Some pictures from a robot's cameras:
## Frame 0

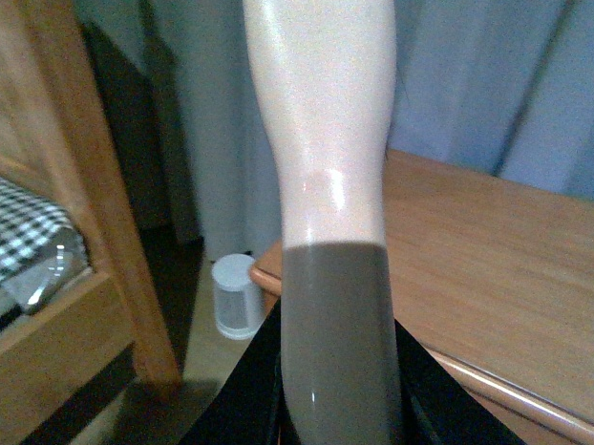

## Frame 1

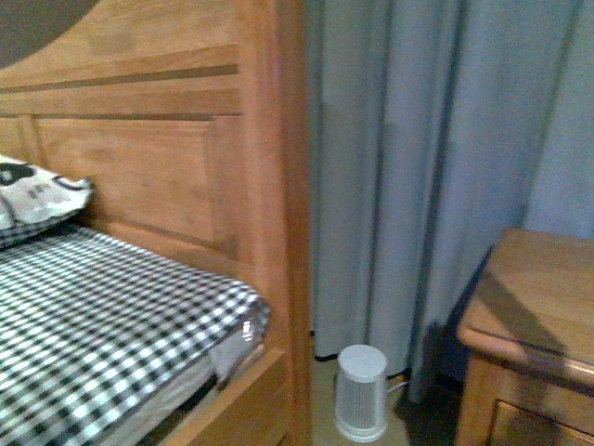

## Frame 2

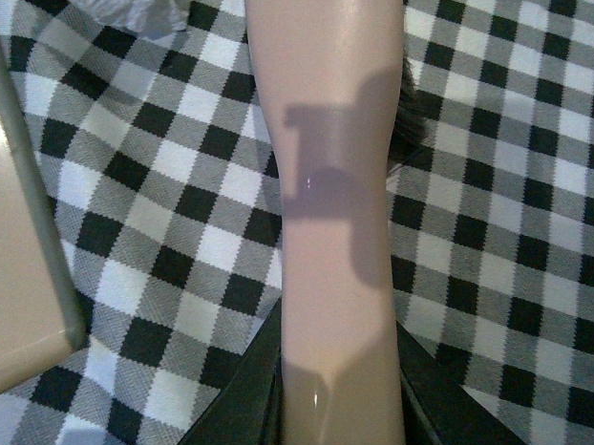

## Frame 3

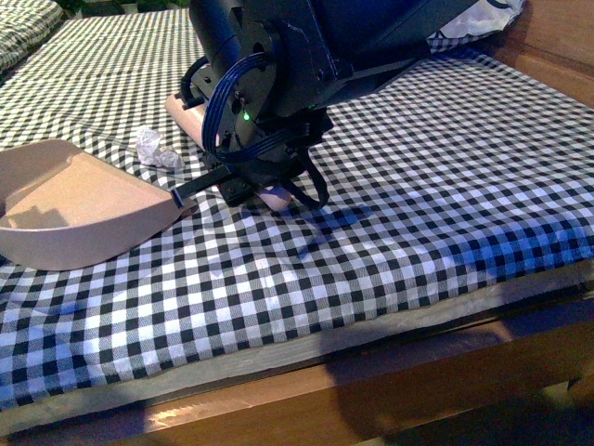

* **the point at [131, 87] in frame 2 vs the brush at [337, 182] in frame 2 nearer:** the brush at [337, 182] in frame 2
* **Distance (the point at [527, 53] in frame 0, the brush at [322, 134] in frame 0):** 60.2 cm
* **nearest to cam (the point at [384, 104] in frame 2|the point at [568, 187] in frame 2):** the point at [384, 104] in frame 2
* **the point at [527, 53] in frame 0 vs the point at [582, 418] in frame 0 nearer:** the point at [582, 418] in frame 0
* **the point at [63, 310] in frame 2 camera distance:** 9.5 cm
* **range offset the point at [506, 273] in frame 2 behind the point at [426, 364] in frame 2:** 4.5 cm
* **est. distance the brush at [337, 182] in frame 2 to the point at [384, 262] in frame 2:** 1.9 cm
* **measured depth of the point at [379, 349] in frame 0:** 7.0 cm
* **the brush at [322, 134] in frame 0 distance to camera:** 8.3 cm
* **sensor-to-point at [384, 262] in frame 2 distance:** 7.8 cm
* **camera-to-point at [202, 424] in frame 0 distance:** 6.0 cm
